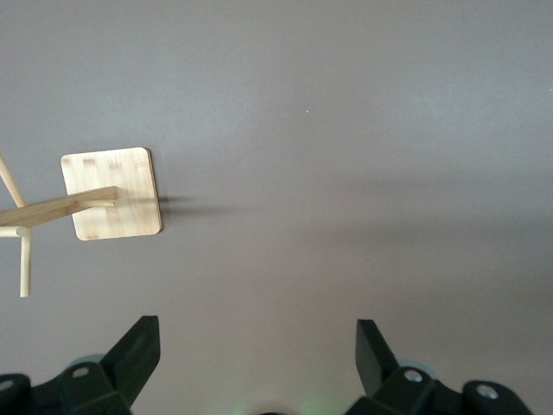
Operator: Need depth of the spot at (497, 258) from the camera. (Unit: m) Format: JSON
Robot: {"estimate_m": 0.637}
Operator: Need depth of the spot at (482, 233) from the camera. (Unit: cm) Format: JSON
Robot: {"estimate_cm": 62.8}
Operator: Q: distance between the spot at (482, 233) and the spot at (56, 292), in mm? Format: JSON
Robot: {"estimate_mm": 834}
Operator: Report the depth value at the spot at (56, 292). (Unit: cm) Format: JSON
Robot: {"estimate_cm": 65.7}
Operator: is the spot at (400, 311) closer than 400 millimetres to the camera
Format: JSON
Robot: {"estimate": false}
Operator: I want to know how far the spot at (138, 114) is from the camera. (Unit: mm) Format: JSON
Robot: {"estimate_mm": 592}
